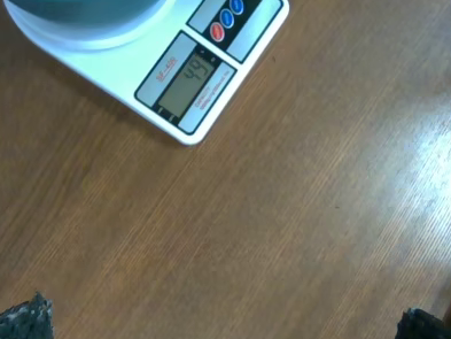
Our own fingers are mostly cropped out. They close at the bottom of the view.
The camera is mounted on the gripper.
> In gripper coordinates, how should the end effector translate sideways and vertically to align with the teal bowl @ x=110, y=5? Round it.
8cm to the left; 8cm up.
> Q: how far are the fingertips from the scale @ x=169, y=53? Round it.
Around 25cm.
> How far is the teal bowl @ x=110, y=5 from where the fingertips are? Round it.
Around 22cm.
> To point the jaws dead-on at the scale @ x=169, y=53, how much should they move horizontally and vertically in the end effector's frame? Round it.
5cm to the left; 4cm up.
